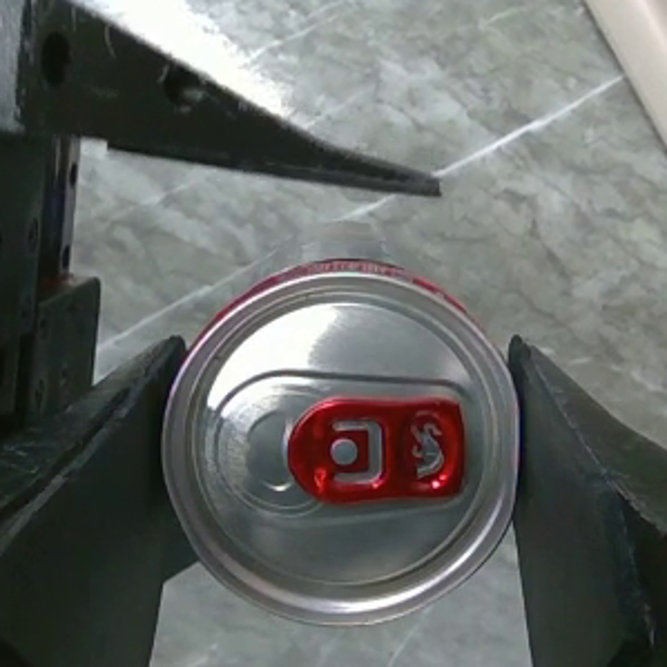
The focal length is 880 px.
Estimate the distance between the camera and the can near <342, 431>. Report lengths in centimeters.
Roughly 12.4 centimetres.
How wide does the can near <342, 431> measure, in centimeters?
It measures about 5.1 centimetres.
